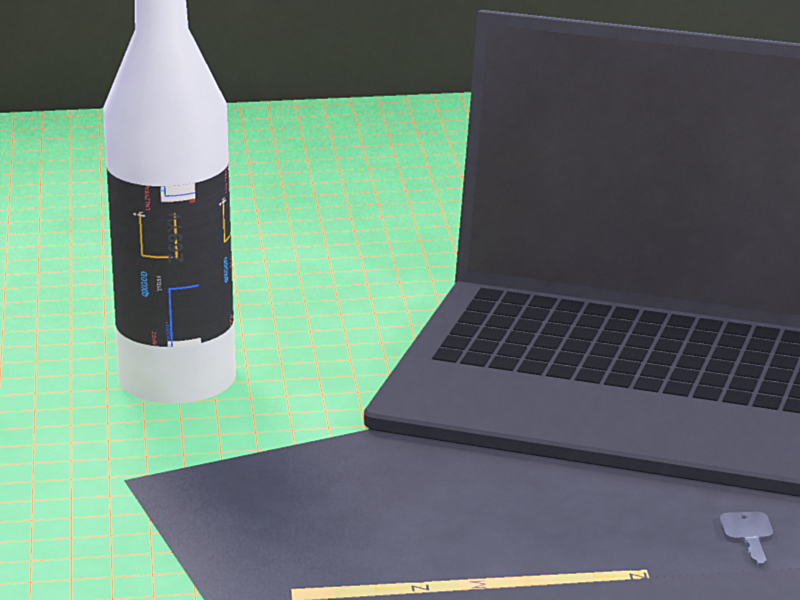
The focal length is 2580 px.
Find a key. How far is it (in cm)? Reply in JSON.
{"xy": [748, 532], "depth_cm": 148.3}
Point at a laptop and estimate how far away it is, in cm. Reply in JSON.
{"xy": [621, 257], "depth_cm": 173.0}
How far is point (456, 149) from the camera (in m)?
2.01
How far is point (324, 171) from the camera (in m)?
1.97
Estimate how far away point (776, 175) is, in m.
1.69
